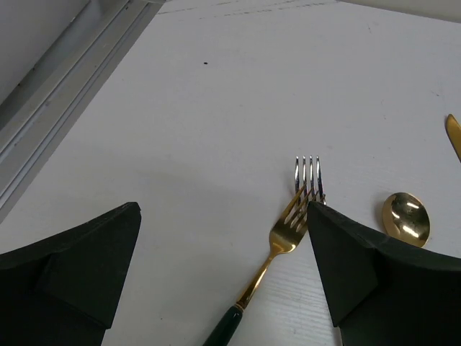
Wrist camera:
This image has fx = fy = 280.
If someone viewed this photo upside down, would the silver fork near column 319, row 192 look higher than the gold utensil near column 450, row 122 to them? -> yes
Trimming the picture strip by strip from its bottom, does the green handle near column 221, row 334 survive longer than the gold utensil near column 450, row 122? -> no
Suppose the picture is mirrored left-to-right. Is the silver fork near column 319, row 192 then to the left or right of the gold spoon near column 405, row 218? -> right
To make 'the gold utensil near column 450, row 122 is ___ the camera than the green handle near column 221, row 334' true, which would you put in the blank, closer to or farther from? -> farther from
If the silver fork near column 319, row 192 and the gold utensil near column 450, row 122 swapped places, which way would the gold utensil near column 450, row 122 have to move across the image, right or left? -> left
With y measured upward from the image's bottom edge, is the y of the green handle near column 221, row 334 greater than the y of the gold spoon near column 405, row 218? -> no
